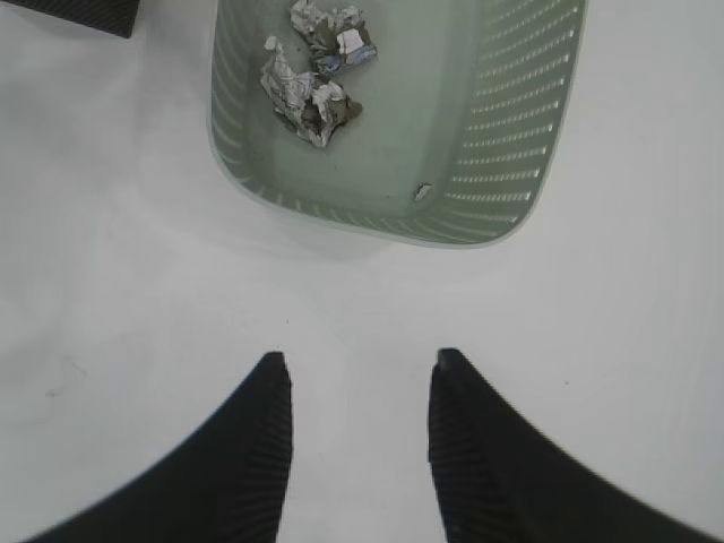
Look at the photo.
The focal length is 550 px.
How far is the surface at (x=51, y=104) away from the surface at (x=391, y=296)?
approx 21.1 cm
What's the distance from my viewpoint to the surface at (x=487, y=109)?
31.6 cm, roughly.
How far from the camera would you say the surface at (x=391, y=296) is?
It's about 33.1 cm away.
distance camera the surface at (x=37, y=87)
The depth is 28.9 cm.
Tell me the distance from the camera to the surface at (x=44, y=498).
That's 29.0 cm.
What is the distance between the camera and the surface at (x=51, y=104)?
29.1 cm from the camera.
